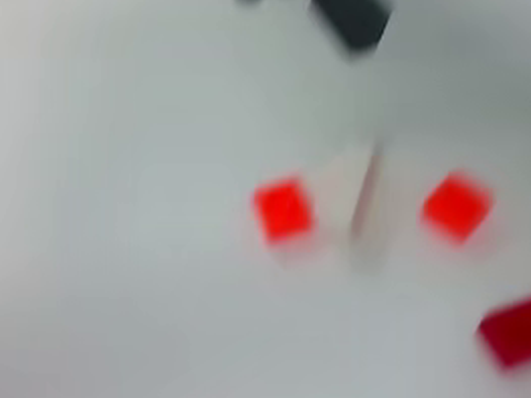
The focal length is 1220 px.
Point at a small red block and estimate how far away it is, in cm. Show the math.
Position in the image: (459, 205)
Opposite edges: (439, 229), (476, 183)
Size in pixels = √((476 - 439)² + (229 - 183)²) = 59 px
Physical size ≈ 1.9 cm
Distance = focal length · physical size / size in pixels = 1220 · 1.9 / 59 = 39.3 cm
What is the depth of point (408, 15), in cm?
43.9
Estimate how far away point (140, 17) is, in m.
0.451
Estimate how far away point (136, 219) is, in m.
0.402
